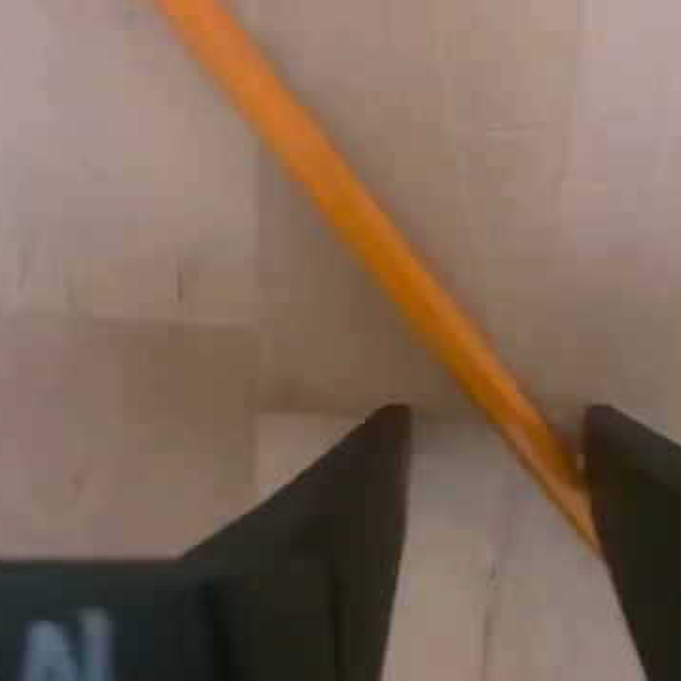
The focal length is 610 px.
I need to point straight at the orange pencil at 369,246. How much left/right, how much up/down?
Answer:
You'd go 1.7 centimeters to the left and 3.9 centimeters up.
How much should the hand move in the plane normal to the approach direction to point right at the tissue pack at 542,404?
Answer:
I can't spot any tissue pack.
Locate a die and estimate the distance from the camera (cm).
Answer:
I don't see the die anywhere in the frame.
